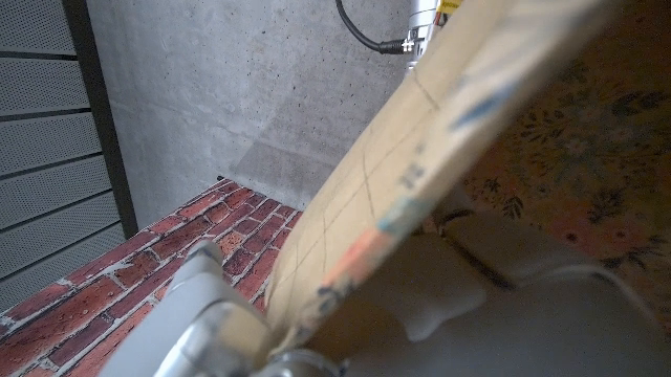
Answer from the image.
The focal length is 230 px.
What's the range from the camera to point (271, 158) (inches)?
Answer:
roughly 38.0in
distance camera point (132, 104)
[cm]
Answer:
roughly 108.1cm
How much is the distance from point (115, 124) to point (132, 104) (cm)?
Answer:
roughly 18.7cm
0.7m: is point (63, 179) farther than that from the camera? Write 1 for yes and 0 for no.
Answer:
1
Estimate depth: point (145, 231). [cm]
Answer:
roughly 66.9cm
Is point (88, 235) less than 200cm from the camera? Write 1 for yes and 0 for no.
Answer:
1
